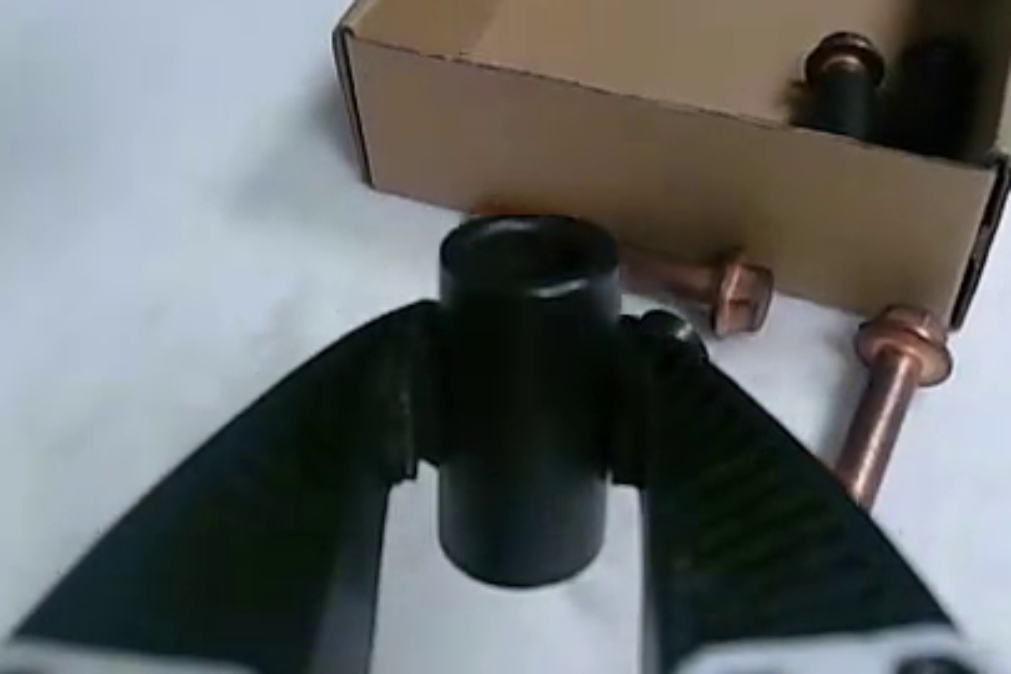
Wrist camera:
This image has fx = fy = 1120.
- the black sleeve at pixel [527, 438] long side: 4.5 cm
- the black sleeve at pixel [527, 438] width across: 2.1 cm
